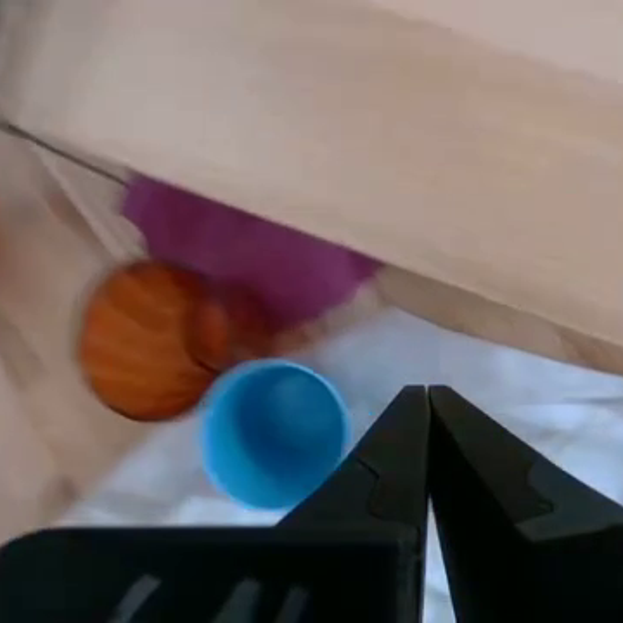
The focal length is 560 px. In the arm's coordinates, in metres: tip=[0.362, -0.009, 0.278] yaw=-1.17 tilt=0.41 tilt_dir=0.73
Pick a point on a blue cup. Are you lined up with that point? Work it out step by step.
Blue cup: pixel (274, 435)
Where the gripper would land: (453, 349)
Error right in the picture ≈ -0.112 m
Error up in the picture ≈ -0.055 m
Picture right, in the arm's axes = (cos(yaw), sin(yaw)) = (cos(-1.17), sin(-1.17)) = (0.390, -0.921)
Picture up, in the arm's axes = (-sin(yaw), cos(yaw)) = (0.921, 0.390)
Move = error right · picture right + error up · picture up = -0.112 · (0.390, -0.921) + (-0.055) · (0.921, 0.390) = (-0.094, 0.082) m
Goal = tip + move = (0.362, -0.009) + (-0.094, 0.082) = (0.268, 0.073) m
Distance to move = √((-0.094)² + 0.082²) = 0.125 m
Lined up (within 0.02 m)? 0.125 ≥ 0.02, so no
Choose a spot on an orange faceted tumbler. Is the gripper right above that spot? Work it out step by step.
Orange faceted tumbler: pixel (147, 340)
Where the gripper would land: (453, 349)
Error right in the picture ≈ -0.194 m
Error up in the picture ≈ 0.005 m
Picture right, in the arm's axes = (cos(yaw), sin(yaw)) = (cos(-1.17), sin(-1.17)) = (0.390, -0.921)
Picture up, in the arm's axes = (-sin(yaw), cos(yaw)) = (0.921, 0.390)
Move = error right · picture right + error up · picture up = -0.194 · (0.390, -0.921) + 0.005 · (0.921, 0.390) = (-0.071, 0.181) m
Goal = tip + move = (0.362, -0.009) + (-0.071, 0.181) = (0.291, 0.172) m
Distance to move = √((-0.071)² + 0.181²) = 0.194 m
Lined up (within 0.02 m)? 0.194 ≥ 0.02, so no
